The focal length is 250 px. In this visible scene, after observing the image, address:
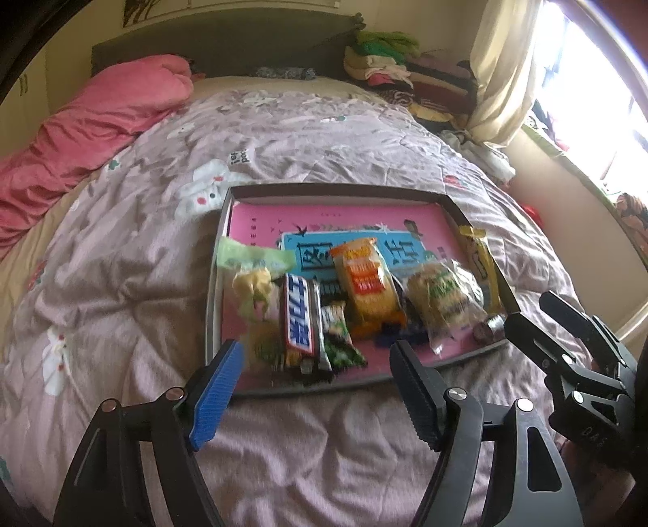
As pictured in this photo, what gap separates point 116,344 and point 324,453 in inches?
7.64

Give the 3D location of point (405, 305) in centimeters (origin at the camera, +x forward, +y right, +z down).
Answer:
(20.2, 7.3, 2.4)

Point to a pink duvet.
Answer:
(81, 130)

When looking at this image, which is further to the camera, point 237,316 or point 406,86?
point 406,86

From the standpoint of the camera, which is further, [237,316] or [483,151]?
[483,151]

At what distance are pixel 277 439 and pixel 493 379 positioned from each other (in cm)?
21.3

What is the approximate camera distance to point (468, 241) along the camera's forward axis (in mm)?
260

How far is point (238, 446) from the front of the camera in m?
0.13

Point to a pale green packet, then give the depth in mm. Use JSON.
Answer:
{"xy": [251, 260], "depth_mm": 223}

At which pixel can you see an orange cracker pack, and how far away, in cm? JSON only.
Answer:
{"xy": [367, 284], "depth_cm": 20.9}

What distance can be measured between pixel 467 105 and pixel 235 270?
1.99 m

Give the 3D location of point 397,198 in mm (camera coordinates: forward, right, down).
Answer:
(320, 108, -108)

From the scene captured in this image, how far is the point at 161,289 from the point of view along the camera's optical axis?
0.641 feet

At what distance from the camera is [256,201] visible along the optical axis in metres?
0.29

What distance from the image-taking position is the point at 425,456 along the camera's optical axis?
15.1 cm

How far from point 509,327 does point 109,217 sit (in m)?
0.45

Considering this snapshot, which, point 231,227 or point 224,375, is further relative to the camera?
point 231,227

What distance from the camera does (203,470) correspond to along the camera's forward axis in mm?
115

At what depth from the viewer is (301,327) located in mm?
160

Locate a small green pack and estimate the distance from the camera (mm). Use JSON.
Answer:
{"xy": [338, 337], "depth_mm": 178}

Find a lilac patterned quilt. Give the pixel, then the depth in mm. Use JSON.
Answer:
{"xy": [284, 134], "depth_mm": 467}

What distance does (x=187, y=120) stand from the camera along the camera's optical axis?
0.50 meters

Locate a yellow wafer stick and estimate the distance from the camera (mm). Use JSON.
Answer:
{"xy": [478, 260], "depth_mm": 241}
